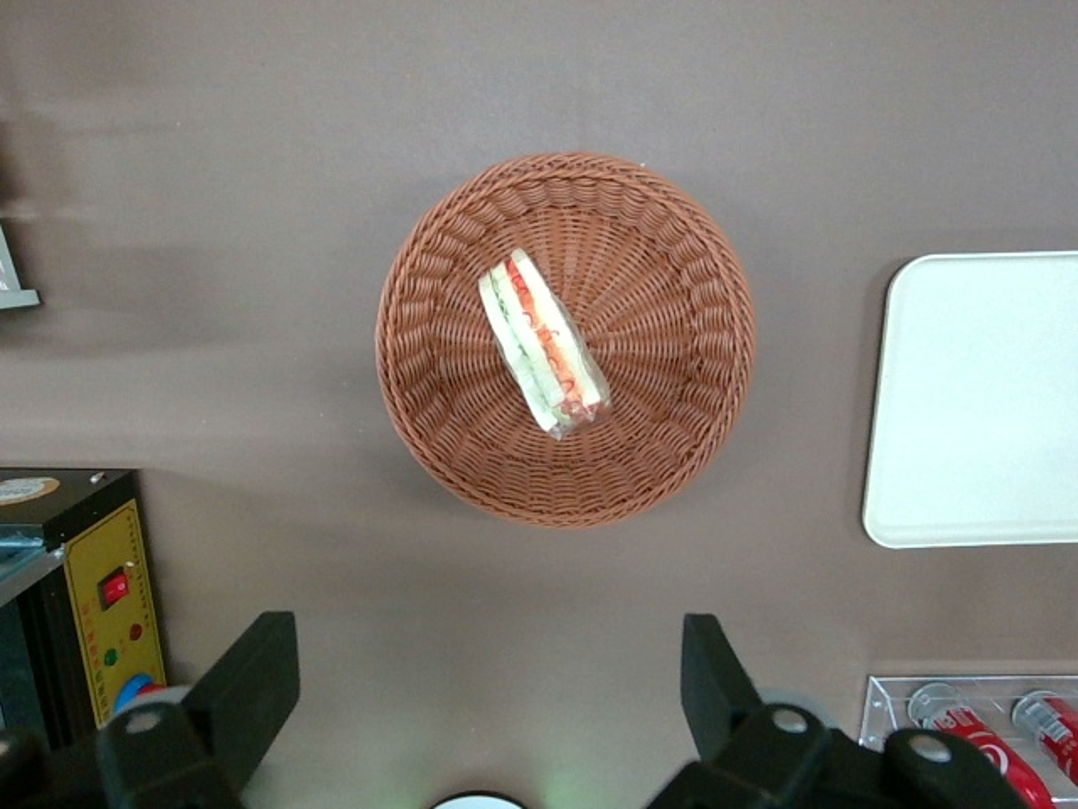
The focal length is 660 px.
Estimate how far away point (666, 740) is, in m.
0.67
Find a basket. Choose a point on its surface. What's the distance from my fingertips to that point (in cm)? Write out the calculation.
Where the fingertips would meet: pixel (495, 622), depth ≈ 16.3 cm
Basket: pixel (642, 268), depth ≈ 52.7 cm
Ahead = object depth - fingertip depth = 52.7 - 16.3 = 36.4 cm
Right of the fingertips ≈ 9.2 cm
Down from the fingertips ≈ -16.9 cm
Total distance = √(ahead² + right² + down²) = √(36.4² + 9.2² + (-16.9)²) = 41.2 cm
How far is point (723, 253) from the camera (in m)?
0.48
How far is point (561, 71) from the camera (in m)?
0.50
